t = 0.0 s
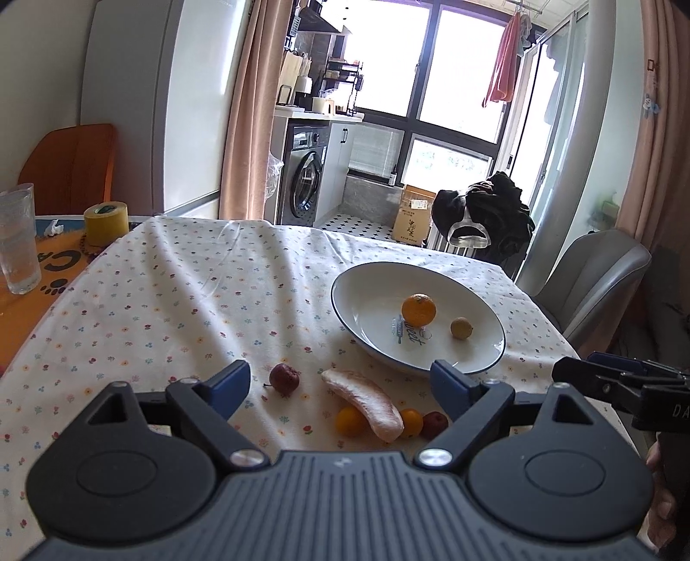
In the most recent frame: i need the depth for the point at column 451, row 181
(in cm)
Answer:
271.1 cm.
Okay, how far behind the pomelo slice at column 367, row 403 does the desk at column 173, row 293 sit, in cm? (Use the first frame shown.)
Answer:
10.2 cm.
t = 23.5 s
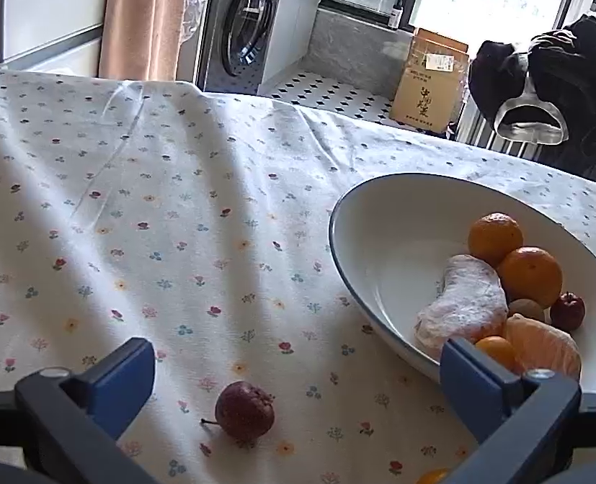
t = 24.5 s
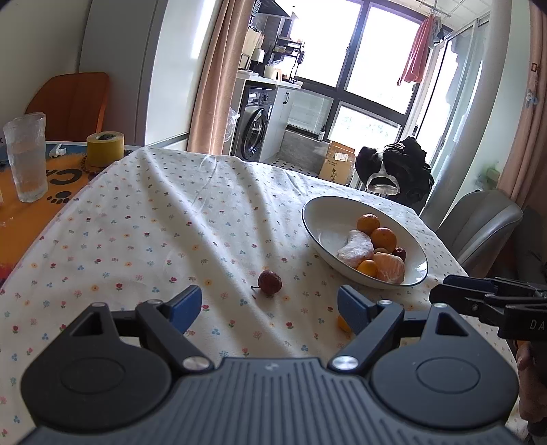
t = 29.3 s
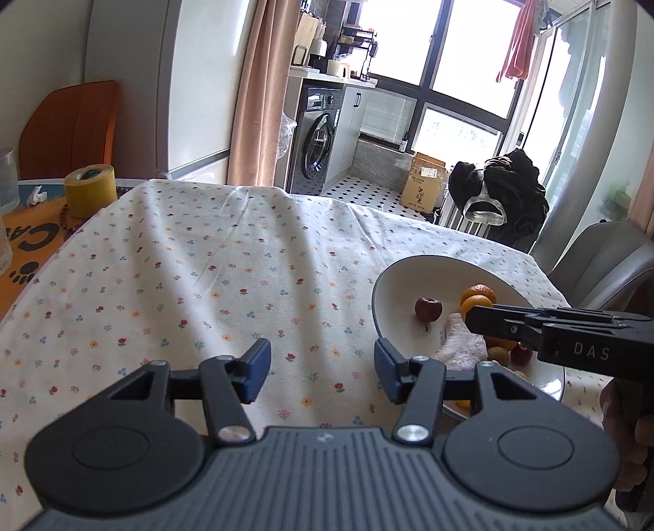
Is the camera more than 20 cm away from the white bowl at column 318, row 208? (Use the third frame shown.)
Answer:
Yes.
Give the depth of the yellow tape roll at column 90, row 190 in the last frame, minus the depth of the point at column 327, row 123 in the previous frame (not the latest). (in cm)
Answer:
-242.5 cm.
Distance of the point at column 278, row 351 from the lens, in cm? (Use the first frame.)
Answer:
30.9 cm.
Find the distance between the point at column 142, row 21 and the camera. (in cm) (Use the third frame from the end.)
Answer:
113.9 cm.
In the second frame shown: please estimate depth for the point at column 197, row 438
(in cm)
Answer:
21.7 cm.
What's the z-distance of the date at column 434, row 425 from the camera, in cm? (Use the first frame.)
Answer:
24.5 cm.
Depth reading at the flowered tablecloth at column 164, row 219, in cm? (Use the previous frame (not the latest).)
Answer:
31.8 cm.
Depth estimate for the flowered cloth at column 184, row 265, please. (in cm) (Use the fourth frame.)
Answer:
27.8 cm.
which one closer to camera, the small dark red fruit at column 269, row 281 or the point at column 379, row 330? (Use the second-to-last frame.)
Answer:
The point at column 379, row 330.
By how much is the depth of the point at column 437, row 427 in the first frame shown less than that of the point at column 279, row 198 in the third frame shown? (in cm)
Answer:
20.7 cm.
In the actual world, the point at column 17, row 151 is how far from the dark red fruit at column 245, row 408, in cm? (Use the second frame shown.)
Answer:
25.8 cm.
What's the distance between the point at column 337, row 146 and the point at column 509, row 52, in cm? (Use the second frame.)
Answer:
96.4 cm.
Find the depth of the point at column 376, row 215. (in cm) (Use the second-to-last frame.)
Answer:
42.7 cm.
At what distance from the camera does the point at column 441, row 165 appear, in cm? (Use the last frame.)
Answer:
234.0 cm.
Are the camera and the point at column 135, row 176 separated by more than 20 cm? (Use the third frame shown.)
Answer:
Yes.
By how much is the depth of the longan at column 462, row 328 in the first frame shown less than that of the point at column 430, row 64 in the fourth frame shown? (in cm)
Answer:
170.3 cm.
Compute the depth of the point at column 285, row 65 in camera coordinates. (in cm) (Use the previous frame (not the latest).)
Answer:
241.4 cm.
